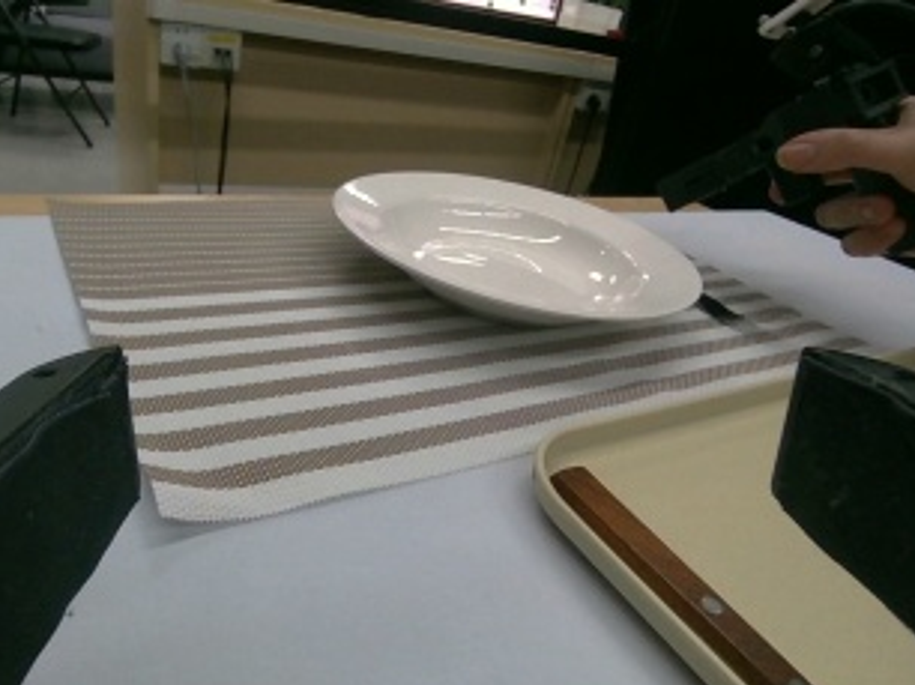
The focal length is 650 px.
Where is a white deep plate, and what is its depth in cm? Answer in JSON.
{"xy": [515, 249], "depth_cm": 42.9}
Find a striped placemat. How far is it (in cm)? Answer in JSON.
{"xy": [327, 387], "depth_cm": 26.6}
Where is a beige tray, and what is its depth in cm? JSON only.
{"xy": [683, 456], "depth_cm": 26.3}
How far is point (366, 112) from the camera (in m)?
1.664
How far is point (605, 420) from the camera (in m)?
0.255
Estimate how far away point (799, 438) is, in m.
0.088
